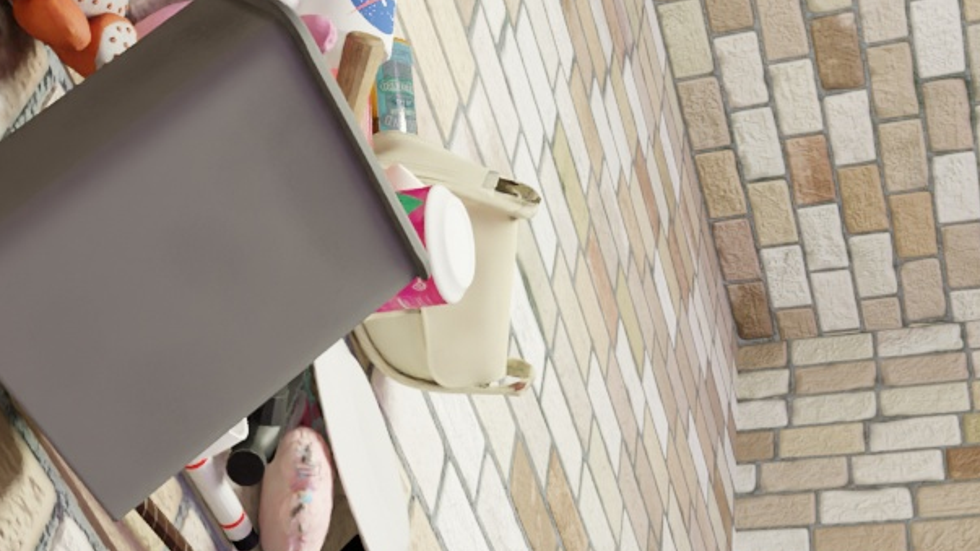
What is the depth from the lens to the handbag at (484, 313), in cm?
127.8
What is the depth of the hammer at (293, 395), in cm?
102.0
